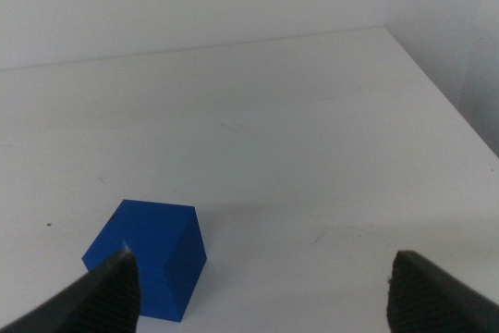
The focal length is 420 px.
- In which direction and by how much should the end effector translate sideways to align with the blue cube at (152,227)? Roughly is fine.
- 6 cm left or so.
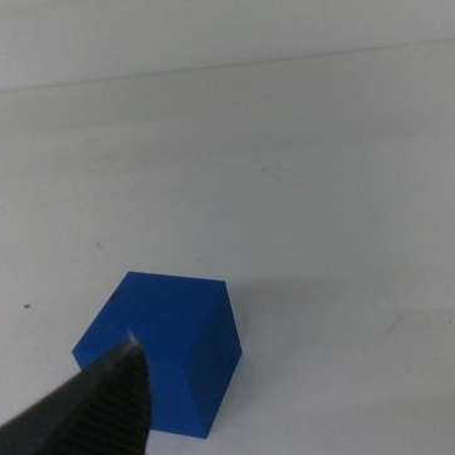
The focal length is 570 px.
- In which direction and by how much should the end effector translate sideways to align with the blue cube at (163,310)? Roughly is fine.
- 6 cm left or so.
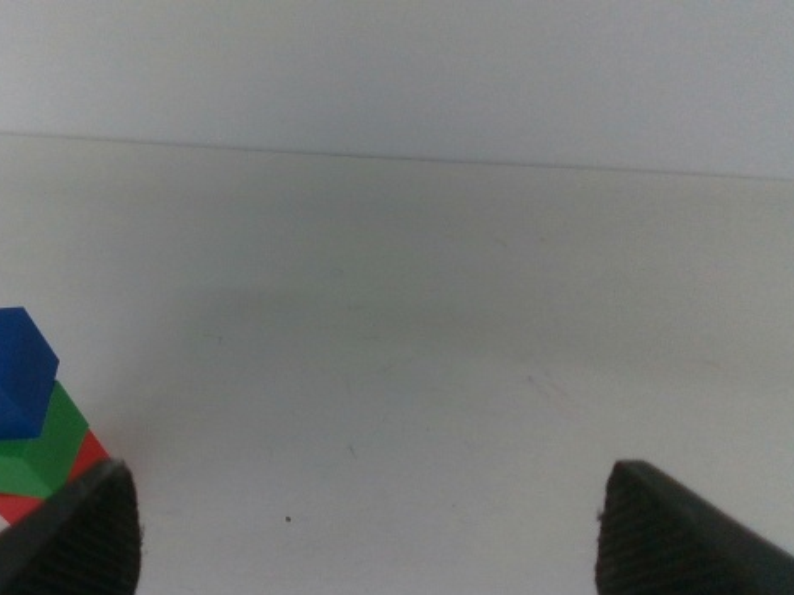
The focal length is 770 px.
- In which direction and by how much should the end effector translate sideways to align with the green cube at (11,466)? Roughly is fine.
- 18 cm left or so.
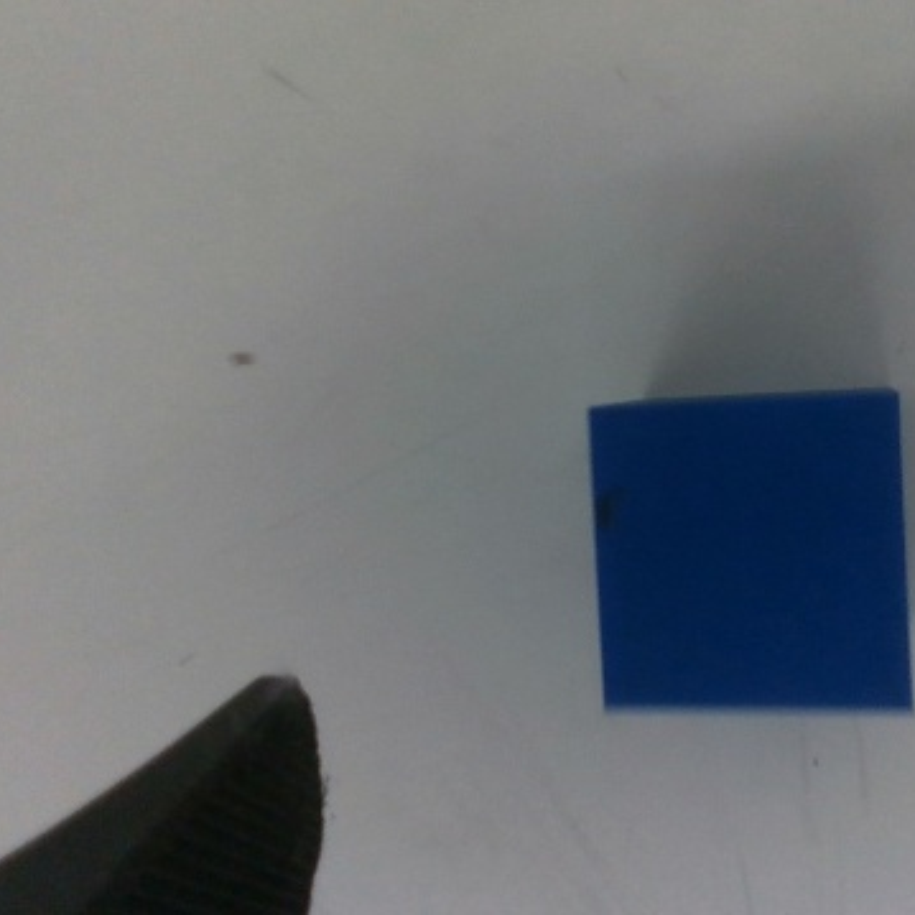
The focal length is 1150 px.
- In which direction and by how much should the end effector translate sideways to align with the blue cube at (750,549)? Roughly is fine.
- 2 cm right or so.
